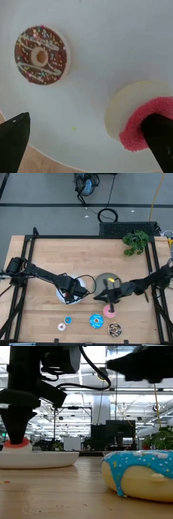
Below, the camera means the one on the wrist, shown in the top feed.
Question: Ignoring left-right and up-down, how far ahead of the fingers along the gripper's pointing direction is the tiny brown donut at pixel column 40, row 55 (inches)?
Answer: about 1.1 inches

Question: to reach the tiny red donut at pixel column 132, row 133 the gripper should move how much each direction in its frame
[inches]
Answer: right 1.2 inches, down 0.2 inches, back 0.6 inches

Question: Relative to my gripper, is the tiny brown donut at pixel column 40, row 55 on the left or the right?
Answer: left

